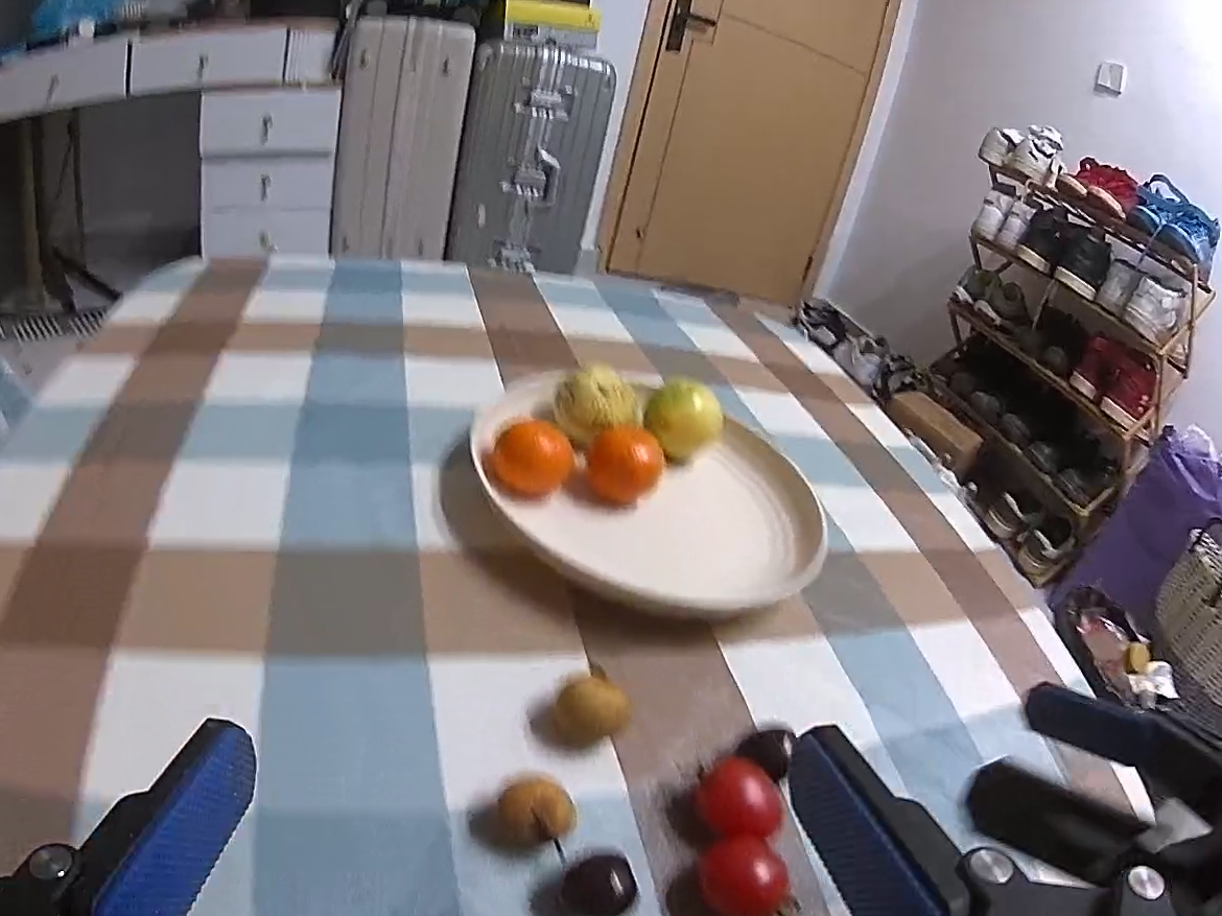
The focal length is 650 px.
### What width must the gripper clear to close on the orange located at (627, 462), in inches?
~1.9in

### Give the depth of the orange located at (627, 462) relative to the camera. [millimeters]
~368mm

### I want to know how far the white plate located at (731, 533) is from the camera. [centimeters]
~39.8cm

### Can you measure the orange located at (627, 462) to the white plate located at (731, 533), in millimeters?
~89mm

